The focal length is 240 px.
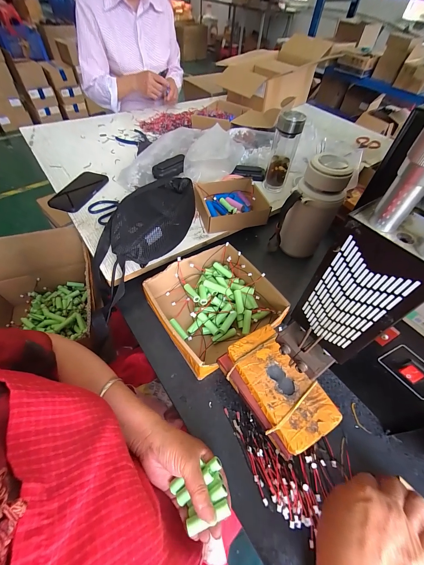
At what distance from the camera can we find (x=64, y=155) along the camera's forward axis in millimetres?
788

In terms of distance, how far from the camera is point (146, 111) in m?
1.077

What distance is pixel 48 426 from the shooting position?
204 mm

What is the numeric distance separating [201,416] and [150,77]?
1.211 m

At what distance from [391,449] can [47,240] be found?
2.790 ft

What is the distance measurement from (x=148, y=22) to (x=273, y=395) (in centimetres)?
158.2

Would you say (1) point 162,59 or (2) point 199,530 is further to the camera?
(1) point 162,59

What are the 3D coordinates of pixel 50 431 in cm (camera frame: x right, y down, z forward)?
(-13.5, 12.4, 20.2)

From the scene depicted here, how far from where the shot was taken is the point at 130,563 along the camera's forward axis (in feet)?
0.586

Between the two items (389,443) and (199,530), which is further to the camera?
(389,443)

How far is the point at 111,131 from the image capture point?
0.929 metres

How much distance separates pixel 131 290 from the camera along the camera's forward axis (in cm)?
51.1

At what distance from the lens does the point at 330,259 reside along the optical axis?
184mm

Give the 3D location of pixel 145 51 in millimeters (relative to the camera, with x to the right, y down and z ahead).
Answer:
(-302, -1050, 1100)

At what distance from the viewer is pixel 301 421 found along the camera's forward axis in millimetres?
296

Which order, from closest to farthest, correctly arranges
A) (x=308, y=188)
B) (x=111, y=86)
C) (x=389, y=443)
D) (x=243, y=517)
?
(x=243, y=517), (x=389, y=443), (x=308, y=188), (x=111, y=86)

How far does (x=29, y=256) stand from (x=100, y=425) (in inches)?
24.57

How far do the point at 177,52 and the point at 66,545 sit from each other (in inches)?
67.78

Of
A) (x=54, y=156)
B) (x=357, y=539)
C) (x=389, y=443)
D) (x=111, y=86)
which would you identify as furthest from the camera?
(x=111, y=86)

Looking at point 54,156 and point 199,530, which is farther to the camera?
point 54,156

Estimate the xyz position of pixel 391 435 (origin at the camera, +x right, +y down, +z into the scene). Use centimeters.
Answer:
(27.9, 23.7, 37.7)

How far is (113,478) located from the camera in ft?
0.702

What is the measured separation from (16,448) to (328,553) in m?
0.278
